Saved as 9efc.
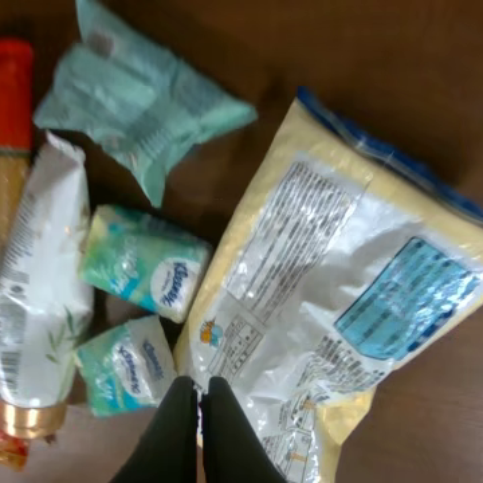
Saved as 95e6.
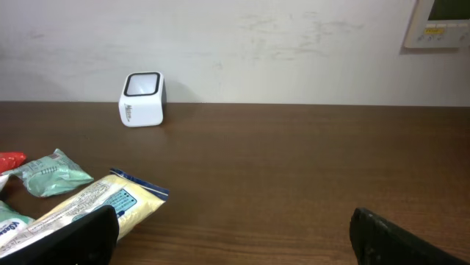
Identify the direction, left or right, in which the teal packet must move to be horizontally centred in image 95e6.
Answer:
right
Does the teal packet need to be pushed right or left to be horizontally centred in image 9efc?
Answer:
right
